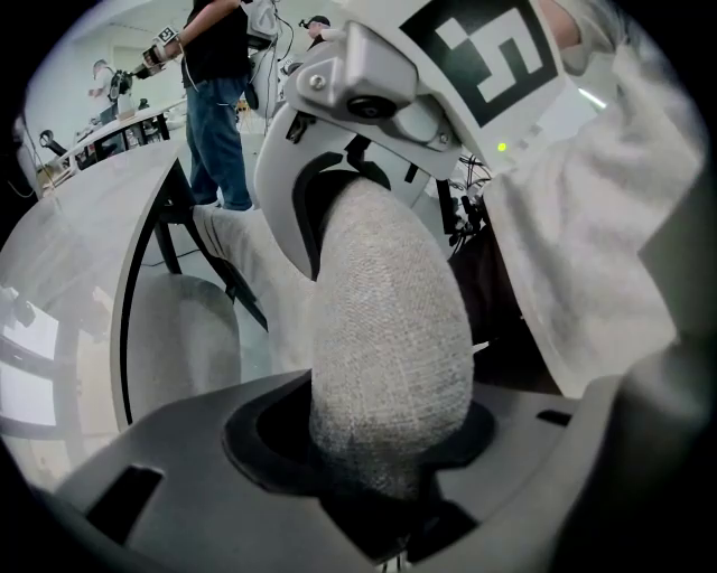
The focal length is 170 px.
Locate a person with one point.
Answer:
(219, 101)

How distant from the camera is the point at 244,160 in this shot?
5.051 ft
